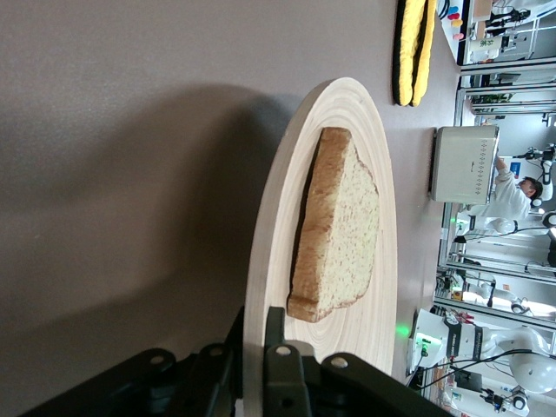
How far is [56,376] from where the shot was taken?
0.14 metres

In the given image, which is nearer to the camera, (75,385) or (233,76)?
(75,385)

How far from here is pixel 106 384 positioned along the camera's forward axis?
9.9cm

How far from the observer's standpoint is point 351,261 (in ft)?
0.80

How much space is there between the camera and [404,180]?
2.404ft

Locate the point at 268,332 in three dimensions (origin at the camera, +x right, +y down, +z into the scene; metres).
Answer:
(-0.005, 0.048, 0.135)

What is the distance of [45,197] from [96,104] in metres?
0.04

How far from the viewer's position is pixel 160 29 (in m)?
0.16

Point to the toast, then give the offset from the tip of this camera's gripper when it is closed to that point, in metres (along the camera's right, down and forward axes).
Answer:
(342, 234), offset (0.050, -0.048, 0.054)

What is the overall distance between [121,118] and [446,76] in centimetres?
131.8

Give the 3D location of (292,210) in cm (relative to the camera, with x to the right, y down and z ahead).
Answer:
(0.6, -0.1, 18.3)

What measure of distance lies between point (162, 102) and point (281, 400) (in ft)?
0.48

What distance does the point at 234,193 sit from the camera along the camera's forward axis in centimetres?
22.2

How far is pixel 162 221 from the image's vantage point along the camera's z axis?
0.572 feet

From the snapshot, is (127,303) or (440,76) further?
(440,76)

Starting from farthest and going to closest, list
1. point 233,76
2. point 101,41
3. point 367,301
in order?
point 367,301 → point 233,76 → point 101,41

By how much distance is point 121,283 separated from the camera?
0.16m

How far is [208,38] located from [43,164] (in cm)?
11.5
